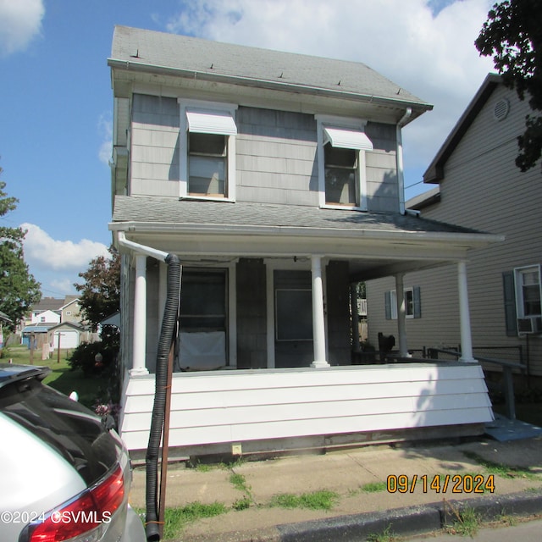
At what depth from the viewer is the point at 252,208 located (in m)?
7.80

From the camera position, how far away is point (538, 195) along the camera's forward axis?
1175cm

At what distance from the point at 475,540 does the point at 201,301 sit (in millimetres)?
5181

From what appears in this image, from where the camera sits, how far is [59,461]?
1.95 metres

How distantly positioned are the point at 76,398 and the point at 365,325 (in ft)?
73.4

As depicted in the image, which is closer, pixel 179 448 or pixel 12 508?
pixel 12 508

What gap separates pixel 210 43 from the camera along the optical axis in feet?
33.6

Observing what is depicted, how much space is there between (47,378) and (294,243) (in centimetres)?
1105

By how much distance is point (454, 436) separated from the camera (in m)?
6.86

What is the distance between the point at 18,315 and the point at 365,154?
3239cm

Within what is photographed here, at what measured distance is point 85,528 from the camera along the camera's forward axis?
193 centimetres

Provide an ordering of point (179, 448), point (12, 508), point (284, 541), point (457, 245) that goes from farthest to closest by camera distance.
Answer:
point (457, 245) → point (179, 448) → point (284, 541) → point (12, 508)

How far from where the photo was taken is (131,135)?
7930 millimetres

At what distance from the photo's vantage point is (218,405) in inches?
236

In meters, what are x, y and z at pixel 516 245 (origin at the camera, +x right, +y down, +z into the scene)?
(6.31, -0.66, 12.31)

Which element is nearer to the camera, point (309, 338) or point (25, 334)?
point (309, 338)

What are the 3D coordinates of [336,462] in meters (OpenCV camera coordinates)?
(0.82, 2.40, 5.98)

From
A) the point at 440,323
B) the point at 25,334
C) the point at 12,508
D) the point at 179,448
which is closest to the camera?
the point at 12,508

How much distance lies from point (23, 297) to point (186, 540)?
1312 inches

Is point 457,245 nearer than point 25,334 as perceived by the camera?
Yes

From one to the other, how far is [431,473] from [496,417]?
2960mm

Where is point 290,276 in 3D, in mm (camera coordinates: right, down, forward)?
(338, 98, 8500)

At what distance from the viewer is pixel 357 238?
22.0 feet
